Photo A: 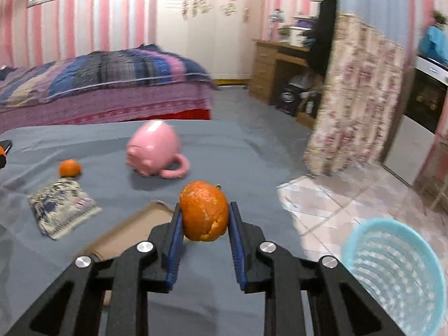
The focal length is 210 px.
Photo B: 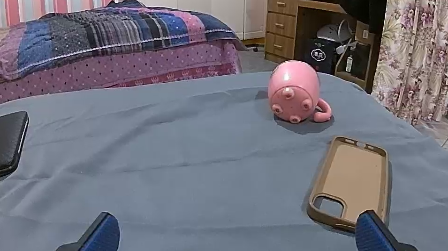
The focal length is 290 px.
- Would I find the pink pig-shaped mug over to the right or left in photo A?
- Left.
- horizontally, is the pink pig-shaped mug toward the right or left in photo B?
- Right.
